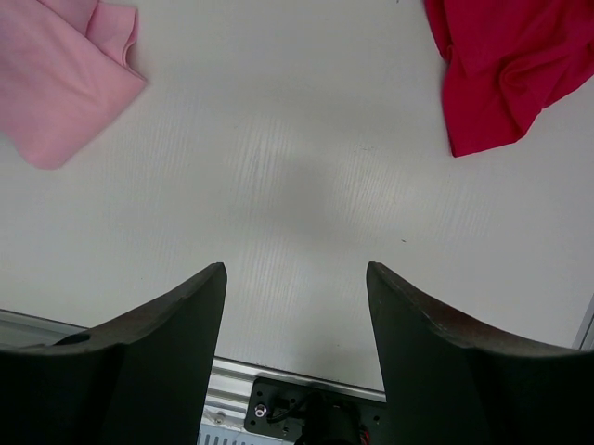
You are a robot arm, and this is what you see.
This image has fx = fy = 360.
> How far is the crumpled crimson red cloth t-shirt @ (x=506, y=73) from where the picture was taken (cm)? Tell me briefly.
33.5 cm, roughly.
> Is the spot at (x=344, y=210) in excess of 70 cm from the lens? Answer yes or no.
No
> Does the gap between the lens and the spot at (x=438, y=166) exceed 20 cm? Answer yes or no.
Yes
